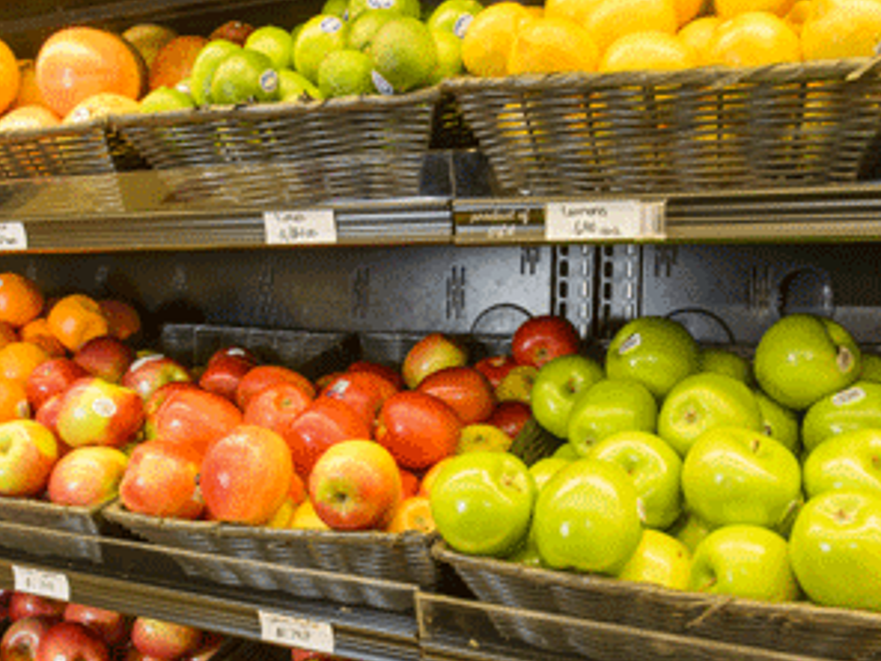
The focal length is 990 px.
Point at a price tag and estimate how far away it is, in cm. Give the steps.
Pixel: (605, 221)
Opposite edges: (546, 221), (665, 221)
Size in pixels = 665 − 546 = 119 px
Real size ≈ 7.3 cm
Depth = focal length × real size ÷ size in pixels = 990 × 7.3 ÷ 119 = 60.7 cm
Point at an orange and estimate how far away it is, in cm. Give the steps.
Pixel: (84, 66)
Opposite edges: (37, 72), (138, 61)
Size in pixels = √((138 − 37)² + (72 − 61)²) = 102 px
Real size ≈ 9.2 cm
Depth = focal length × real size ÷ size in pixels = 990 × 9.2 ÷ 102 = 89.3 cm
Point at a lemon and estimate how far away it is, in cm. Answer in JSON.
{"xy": [855, 25], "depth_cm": 56.5}
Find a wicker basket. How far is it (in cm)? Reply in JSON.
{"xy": [694, 620], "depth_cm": 56.2}
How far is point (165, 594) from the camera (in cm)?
76.0
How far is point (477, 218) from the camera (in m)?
0.646
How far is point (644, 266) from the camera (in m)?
0.986
